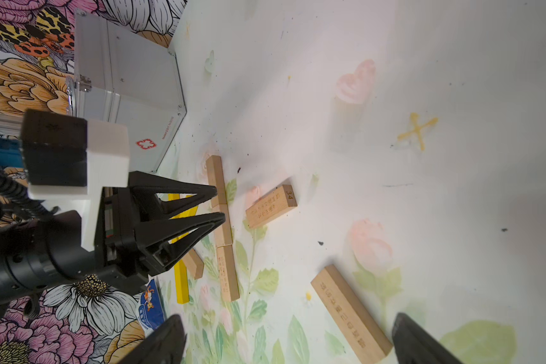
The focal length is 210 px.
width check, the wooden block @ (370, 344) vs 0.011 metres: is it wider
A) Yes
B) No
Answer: A
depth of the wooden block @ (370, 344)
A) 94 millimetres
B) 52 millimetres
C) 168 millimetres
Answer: C
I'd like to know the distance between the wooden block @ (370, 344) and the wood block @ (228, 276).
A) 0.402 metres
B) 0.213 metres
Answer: B
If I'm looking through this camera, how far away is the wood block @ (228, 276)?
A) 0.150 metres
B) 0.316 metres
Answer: B
